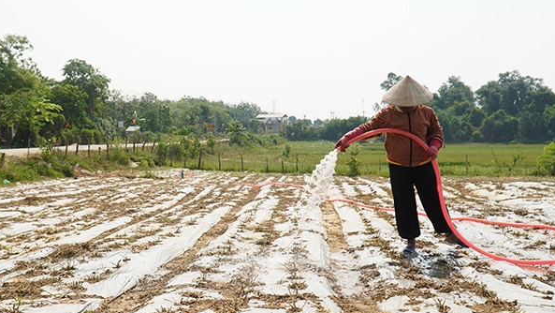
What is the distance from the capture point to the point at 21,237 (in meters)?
6.22

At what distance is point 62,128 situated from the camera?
3078 centimetres

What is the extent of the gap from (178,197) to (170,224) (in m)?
4.66

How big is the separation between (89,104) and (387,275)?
38.0m

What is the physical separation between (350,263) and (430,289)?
128 centimetres

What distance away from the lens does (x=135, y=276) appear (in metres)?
4.35

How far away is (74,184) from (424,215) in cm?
1203

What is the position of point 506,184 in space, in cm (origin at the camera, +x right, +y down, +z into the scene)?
(633, 79, 1362)

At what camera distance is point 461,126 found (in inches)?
2389

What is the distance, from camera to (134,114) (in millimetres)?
49656

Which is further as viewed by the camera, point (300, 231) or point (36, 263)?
point (300, 231)

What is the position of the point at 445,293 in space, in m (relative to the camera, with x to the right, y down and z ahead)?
(1.28, 1.06, 3.68)

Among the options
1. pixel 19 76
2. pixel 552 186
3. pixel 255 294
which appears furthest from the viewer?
pixel 19 76

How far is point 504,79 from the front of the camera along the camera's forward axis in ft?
272

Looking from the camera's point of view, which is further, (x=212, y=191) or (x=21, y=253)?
(x=212, y=191)

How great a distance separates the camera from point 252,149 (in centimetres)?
4314

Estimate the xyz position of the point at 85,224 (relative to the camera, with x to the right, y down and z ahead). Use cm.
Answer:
(-325, 115, 743)

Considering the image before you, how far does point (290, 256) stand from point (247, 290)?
124 cm

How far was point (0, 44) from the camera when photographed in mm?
29133

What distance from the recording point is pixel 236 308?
3288mm

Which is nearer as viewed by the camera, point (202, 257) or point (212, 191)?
point (202, 257)

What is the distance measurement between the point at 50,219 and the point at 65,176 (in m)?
11.3

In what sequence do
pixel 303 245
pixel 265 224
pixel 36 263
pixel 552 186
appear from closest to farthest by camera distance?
1. pixel 36 263
2. pixel 303 245
3. pixel 265 224
4. pixel 552 186
